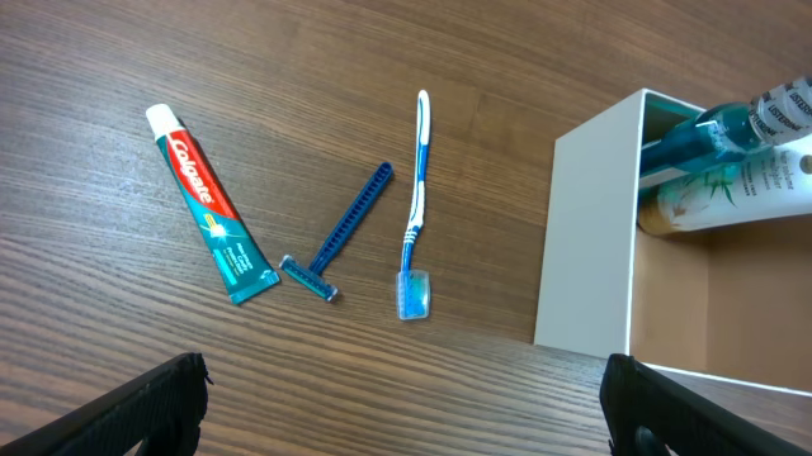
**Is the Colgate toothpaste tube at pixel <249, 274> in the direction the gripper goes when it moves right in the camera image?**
No.

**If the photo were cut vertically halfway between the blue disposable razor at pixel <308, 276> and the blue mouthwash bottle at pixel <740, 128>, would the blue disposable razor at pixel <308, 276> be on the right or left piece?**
Left.

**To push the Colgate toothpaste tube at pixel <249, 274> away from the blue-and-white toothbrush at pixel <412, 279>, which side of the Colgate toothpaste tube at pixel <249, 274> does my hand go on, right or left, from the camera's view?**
Right.

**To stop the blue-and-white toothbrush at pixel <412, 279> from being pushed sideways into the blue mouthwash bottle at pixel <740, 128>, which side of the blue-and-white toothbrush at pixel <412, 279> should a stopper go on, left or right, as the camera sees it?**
Right.

